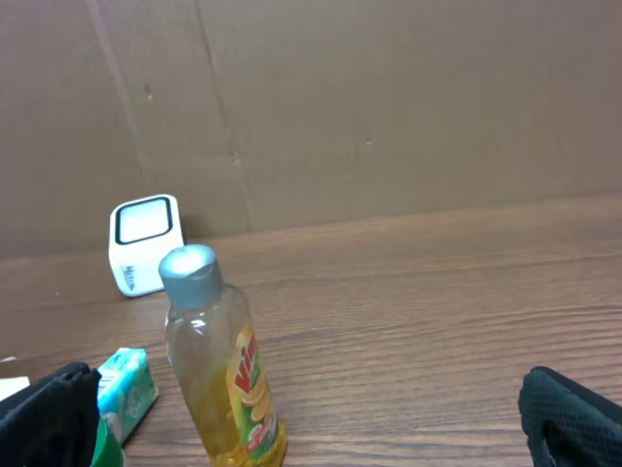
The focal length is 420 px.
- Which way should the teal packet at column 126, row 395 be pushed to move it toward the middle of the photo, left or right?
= right
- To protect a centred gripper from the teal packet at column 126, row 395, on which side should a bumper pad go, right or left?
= left
